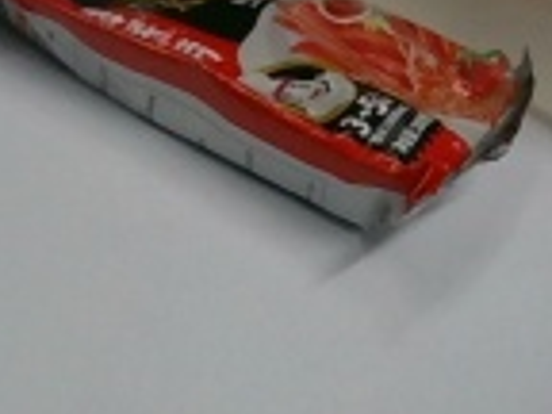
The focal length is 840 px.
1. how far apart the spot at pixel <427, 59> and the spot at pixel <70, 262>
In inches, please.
7 inches
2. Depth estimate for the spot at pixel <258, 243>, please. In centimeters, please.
26 centimeters
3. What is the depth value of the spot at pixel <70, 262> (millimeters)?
223 millimeters
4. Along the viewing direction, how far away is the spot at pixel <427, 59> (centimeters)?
33 centimeters
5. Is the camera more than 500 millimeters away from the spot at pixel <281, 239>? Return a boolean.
false
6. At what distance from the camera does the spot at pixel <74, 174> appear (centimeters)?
26 centimeters
